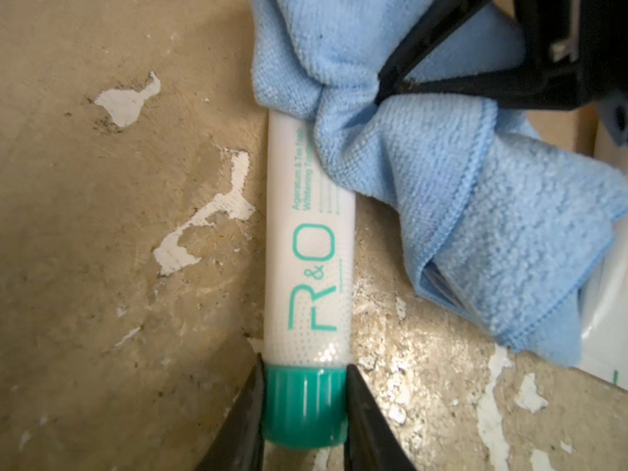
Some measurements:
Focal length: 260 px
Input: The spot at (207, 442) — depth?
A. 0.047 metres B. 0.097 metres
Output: B. 0.097 metres
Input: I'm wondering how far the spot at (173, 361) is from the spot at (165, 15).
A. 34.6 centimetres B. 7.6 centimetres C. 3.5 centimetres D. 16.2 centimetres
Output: D. 16.2 centimetres
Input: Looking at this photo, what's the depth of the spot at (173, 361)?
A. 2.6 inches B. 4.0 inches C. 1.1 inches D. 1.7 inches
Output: B. 4.0 inches
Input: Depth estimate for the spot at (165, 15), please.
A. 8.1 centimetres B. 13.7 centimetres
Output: B. 13.7 centimetres
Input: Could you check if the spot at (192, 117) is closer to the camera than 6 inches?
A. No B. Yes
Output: B. Yes
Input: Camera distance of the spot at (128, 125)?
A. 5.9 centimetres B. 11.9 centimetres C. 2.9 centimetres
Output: B. 11.9 centimetres
